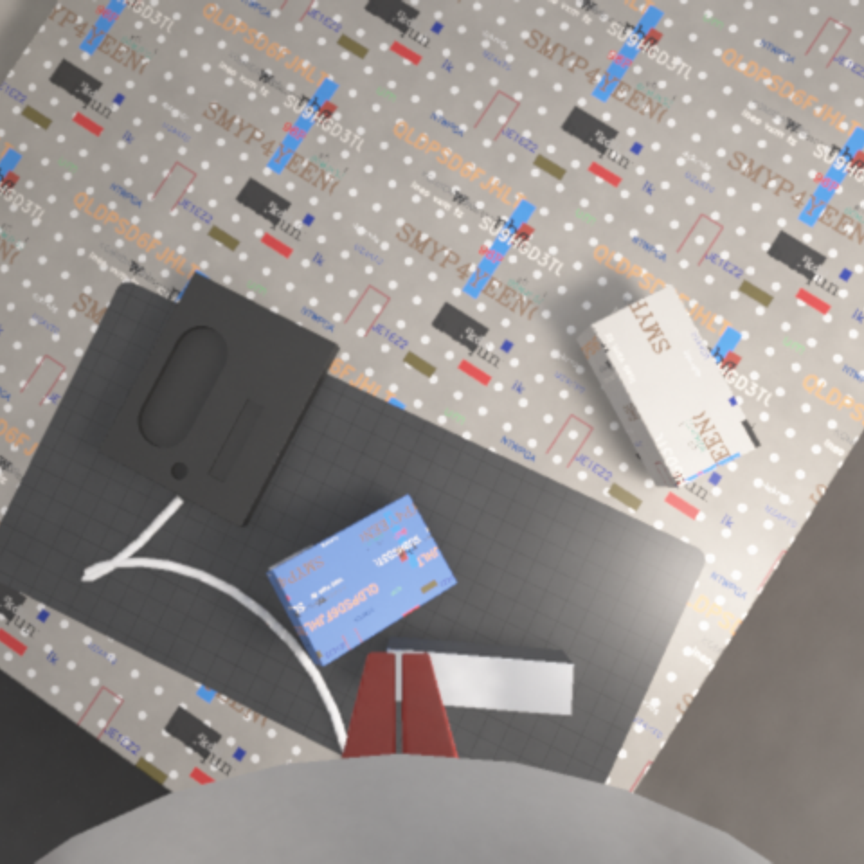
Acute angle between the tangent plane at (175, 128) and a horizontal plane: 0°
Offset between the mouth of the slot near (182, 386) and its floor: 0.7 cm
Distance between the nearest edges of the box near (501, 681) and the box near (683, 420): 13.8 cm
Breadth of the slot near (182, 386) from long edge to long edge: 4.1 cm
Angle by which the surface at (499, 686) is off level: 0°
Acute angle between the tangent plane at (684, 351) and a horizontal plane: 0°
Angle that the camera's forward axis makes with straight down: 4°
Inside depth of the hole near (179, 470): 0.7 cm
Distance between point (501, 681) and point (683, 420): 21.4 cm
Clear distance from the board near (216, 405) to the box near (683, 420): 17.7 cm
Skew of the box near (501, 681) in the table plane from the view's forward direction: 88°
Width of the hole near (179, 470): 1.3 cm
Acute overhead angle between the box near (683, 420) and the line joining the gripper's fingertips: 63°
